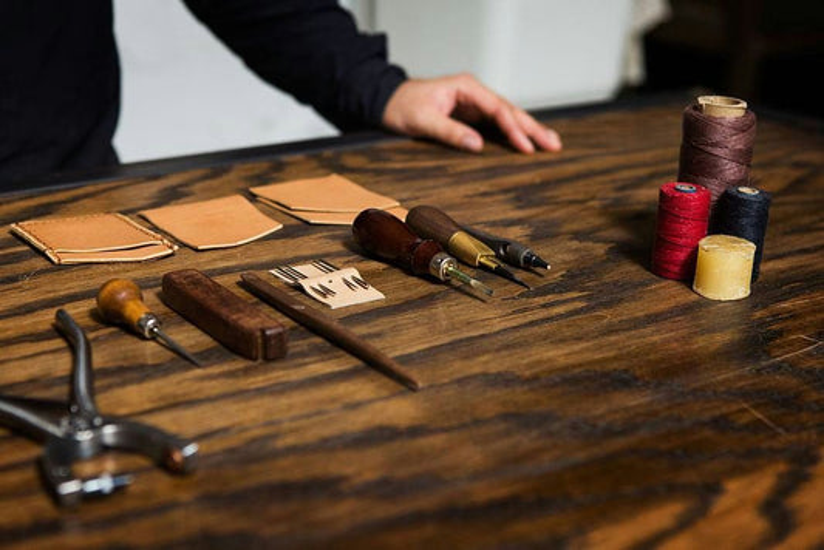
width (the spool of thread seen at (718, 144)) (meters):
0.053
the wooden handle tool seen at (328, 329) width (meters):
0.013
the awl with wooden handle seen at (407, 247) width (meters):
0.026
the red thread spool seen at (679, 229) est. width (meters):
0.037
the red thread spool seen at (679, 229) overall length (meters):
0.070
